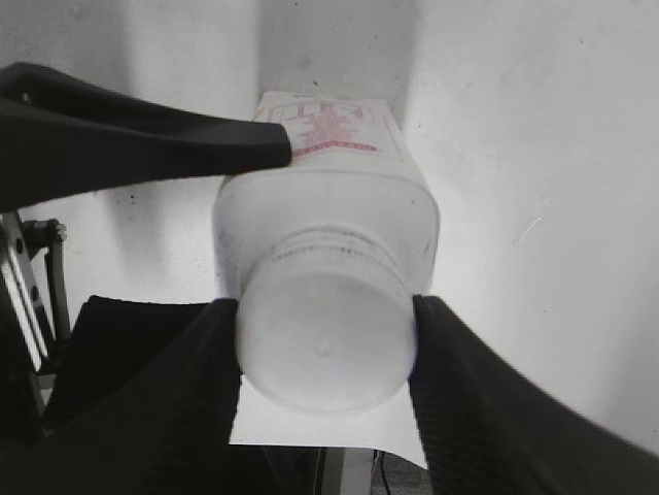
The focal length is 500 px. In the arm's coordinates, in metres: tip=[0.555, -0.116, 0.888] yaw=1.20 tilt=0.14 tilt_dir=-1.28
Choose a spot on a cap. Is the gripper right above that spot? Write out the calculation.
Cap: at (324, 345)
Spot straight below the gripper: (327, 335)
Offset right in the image ≈ 0.001 m
Offset up in the image ≈ 0.011 m
Image right, in the arm's axes = (cos(yaw), sin(yaw)) = (cos(1.20), sin(1.20)) = (0.362, 0.932)
Image up, in the arm's axes = (-sin(yaw), cos(yaw)) = (-0.932, 0.362)
Move = offset right · image right + offset up · image up = 0.001 · (0.362, 0.932) + 0.011 · (-0.932, 0.362) = (-0.010, 0.005) m
Goal = tip + move = (0.555, -0.116) + (-0.010, 0.005) = (0.545, -0.111) m
Length of the move = √((-0.010)² + 0.005²) = 0.011 m
Lined up (within 0.02 m)? 0.011 < 0.02, so yes
